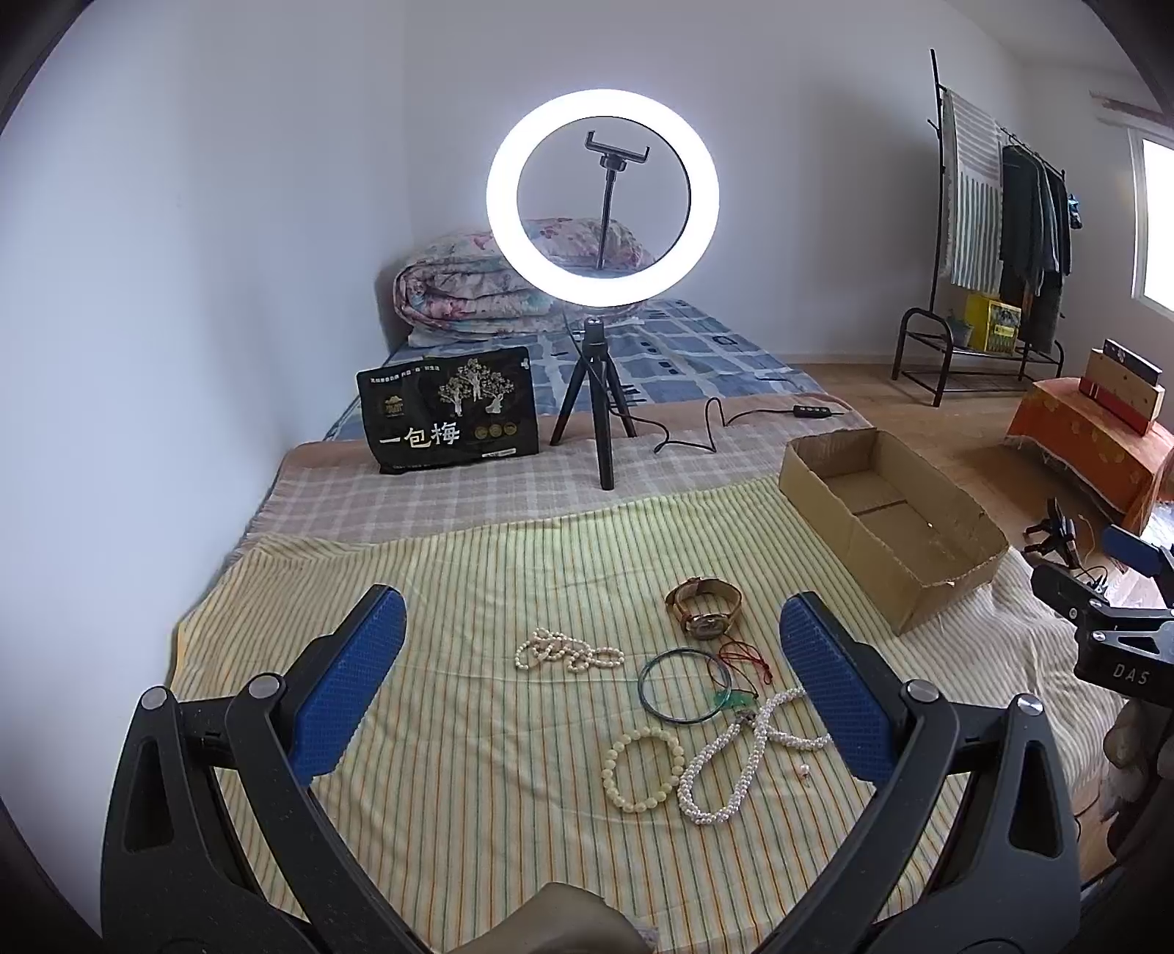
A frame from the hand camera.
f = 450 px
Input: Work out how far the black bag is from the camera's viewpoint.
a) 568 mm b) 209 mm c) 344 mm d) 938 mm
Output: a) 568 mm
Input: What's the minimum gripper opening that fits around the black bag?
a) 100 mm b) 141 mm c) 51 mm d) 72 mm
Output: b) 141 mm
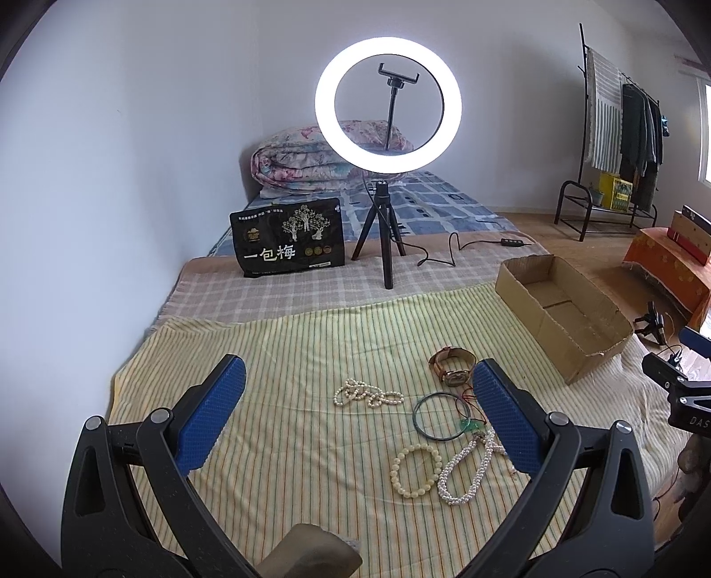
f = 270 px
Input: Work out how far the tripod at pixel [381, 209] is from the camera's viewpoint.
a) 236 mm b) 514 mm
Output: b) 514 mm
